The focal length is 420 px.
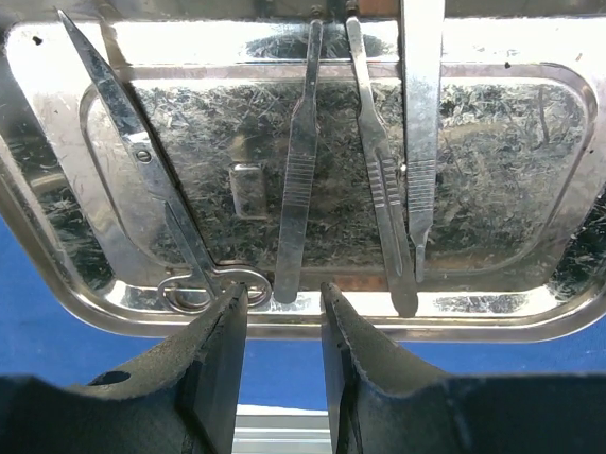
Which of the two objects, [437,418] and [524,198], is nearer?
[437,418]

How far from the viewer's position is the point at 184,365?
0.079m

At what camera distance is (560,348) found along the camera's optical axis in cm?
20.8

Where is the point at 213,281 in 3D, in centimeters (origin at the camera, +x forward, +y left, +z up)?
(18.7, 4.0, -2.5)

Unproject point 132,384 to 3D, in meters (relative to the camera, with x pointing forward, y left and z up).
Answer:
(0.067, 0.028, -0.026)

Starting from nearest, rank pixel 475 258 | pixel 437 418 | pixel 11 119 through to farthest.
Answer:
pixel 437 418, pixel 11 119, pixel 475 258

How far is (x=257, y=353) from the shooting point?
0.228m

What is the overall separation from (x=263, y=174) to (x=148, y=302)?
0.097 m

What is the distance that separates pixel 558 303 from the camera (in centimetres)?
18.7

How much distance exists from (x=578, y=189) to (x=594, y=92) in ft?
0.124

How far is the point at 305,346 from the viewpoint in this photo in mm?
222

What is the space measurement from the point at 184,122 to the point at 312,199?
0.174ft

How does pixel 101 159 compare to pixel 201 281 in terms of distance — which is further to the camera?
pixel 201 281

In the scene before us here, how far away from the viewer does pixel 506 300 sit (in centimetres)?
19.0

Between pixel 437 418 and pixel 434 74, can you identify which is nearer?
pixel 437 418

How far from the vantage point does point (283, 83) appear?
4.97 inches

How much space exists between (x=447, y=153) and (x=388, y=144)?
0.067ft

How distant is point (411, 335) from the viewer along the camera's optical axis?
201 mm

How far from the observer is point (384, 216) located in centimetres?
15.9

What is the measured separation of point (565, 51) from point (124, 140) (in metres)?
0.141

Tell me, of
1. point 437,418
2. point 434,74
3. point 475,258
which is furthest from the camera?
point 475,258

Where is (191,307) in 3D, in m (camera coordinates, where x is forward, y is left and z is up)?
(0.201, 0.054, -0.039)

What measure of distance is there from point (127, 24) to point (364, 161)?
8.4cm
